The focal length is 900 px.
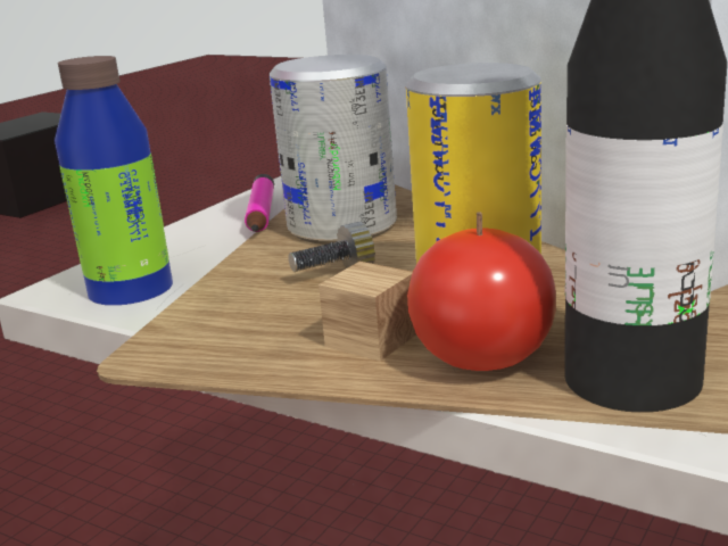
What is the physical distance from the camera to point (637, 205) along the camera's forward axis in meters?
0.33

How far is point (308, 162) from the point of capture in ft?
1.83

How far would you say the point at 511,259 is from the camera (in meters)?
0.38

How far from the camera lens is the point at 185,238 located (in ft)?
2.04

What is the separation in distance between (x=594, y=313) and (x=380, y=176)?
0.24m

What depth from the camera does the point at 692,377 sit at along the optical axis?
36.4 cm

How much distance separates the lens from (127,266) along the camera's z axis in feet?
1.69

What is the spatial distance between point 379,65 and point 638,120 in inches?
10.43

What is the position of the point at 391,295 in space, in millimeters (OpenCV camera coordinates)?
(13, 10, 424)

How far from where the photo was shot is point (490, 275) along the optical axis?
37.5 cm

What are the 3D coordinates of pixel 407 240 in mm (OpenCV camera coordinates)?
(28, -21, 576)

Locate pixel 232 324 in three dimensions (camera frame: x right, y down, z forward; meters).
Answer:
(-0.069, 0.027, 0.478)

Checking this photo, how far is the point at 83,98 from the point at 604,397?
0.31 metres

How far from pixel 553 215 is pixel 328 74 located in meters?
0.16

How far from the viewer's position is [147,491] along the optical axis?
157.9cm

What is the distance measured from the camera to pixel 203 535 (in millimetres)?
1454

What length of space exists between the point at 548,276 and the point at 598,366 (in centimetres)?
4.7
